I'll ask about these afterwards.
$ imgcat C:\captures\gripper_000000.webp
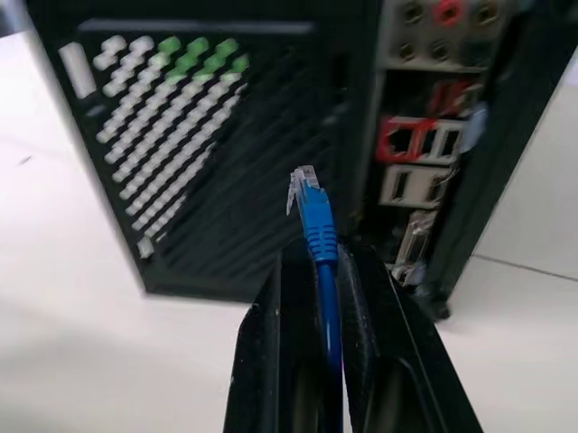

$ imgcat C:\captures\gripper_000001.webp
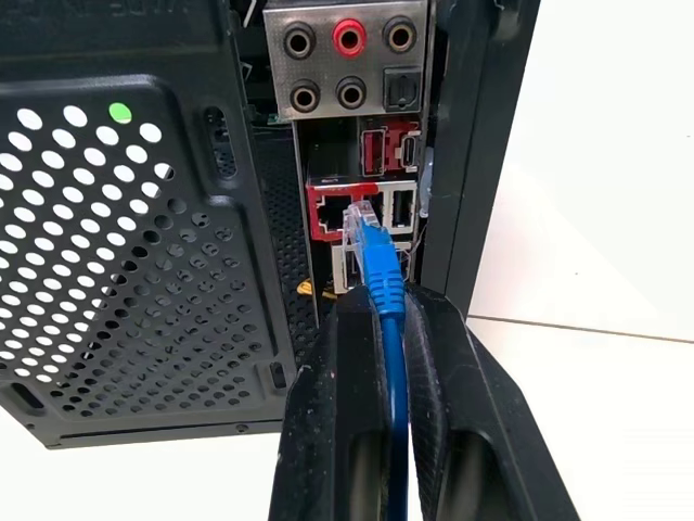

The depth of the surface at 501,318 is 24.4 cm.
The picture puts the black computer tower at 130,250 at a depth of 12.4 cm.
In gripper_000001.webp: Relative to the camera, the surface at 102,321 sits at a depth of 14.2 cm.
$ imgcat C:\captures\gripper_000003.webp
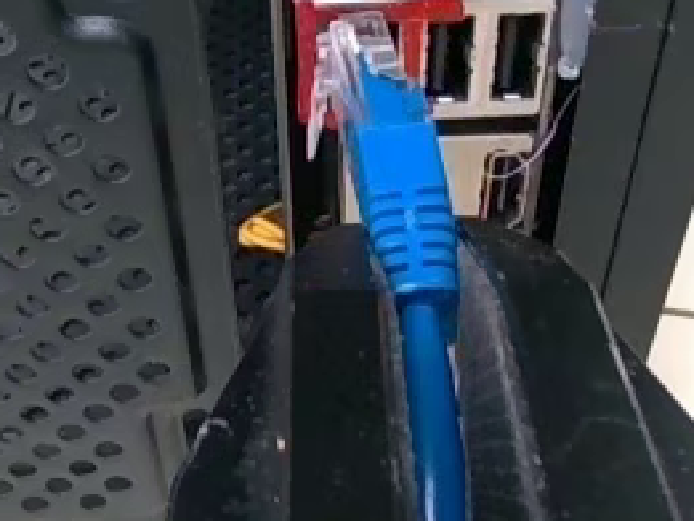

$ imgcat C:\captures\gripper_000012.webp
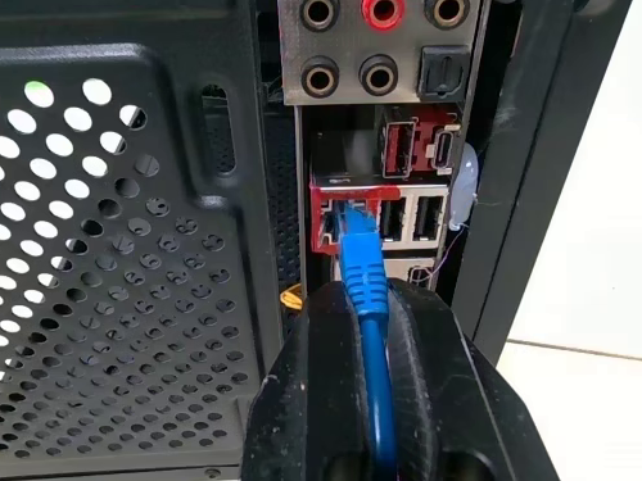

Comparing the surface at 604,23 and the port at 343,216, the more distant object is the port at 343,216.
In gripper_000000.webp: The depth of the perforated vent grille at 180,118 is 14.9 cm.
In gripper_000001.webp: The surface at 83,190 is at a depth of 11.1 cm.
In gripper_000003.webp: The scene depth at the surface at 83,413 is 17.4 cm.
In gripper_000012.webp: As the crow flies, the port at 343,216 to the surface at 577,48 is 5.8 cm.
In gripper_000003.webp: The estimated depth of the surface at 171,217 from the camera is 14.6 cm.
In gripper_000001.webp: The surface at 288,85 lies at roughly 10.6 cm from the camera.
